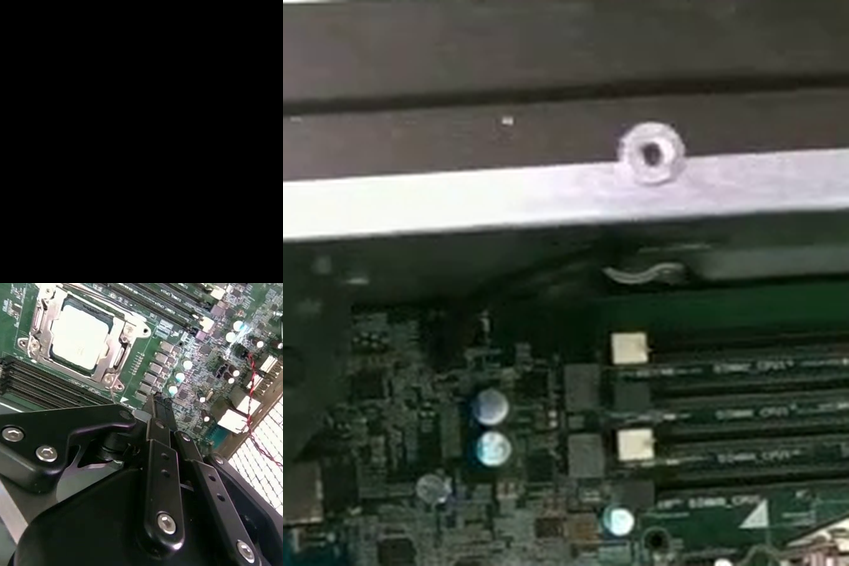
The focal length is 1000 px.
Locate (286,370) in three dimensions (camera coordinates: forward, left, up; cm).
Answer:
(15.7, 4.2, -1.4)

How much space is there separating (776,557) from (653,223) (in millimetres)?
154

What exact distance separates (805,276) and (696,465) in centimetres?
5.0

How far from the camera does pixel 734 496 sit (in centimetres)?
22.2

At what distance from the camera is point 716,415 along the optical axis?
0.223 m

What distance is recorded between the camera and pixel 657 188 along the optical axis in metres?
0.081

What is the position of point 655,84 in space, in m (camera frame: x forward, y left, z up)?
(0.081, -0.007, 0.016)

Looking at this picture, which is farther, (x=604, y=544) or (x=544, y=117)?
(x=604, y=544)

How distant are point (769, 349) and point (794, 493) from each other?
0.033 metres

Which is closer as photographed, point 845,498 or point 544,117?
point 544,117

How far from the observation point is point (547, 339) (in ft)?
0.754

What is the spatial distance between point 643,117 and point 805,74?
1.3 cm

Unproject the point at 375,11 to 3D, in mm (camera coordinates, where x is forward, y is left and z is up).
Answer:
(82, 15, 21)

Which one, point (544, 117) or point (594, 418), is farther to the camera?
point (594, 418)

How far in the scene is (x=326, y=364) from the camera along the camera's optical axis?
0.179m

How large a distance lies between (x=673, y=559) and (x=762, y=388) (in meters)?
0.044

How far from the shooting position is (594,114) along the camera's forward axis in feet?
0.267

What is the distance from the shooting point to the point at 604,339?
0.734 feet

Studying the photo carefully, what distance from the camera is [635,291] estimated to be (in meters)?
0.222

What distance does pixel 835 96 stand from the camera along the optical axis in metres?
0.080
